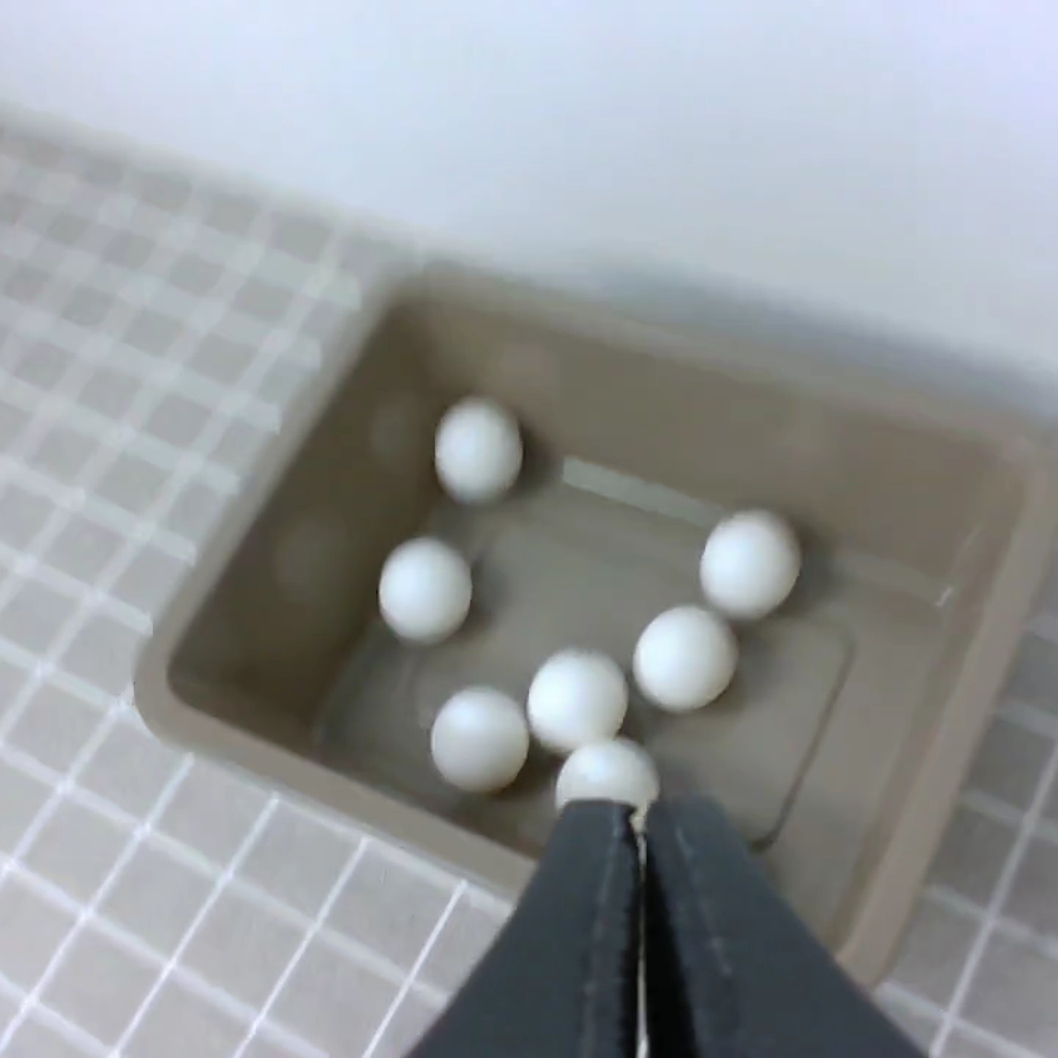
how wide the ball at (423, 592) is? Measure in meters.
0.041 meters.
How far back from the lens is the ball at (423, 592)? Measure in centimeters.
58.0 centimeters.
